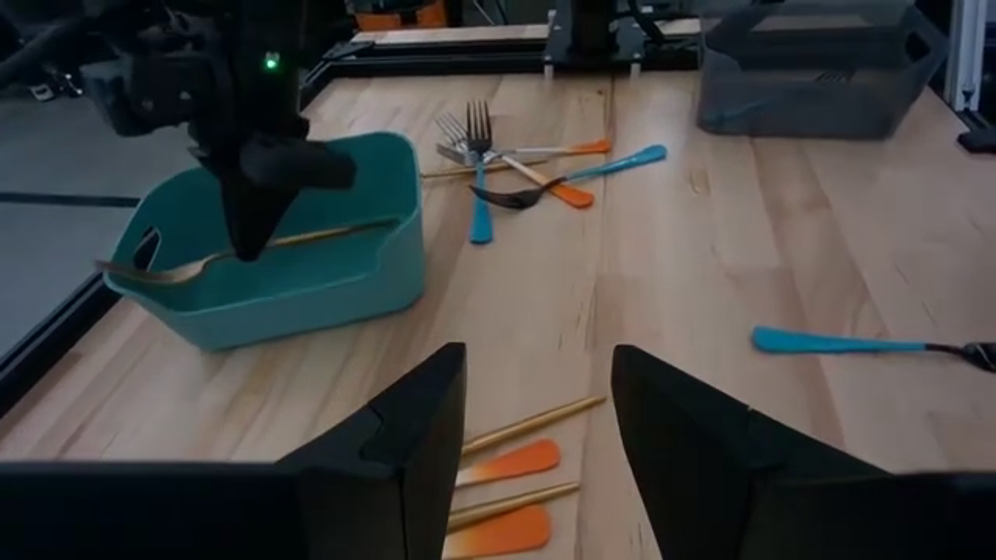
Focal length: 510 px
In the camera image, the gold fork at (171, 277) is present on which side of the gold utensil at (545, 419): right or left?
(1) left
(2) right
1
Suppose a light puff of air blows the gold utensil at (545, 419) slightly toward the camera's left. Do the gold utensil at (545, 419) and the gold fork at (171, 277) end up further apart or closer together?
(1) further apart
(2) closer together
2
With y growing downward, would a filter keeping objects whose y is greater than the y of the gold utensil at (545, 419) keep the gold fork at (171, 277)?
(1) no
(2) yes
1
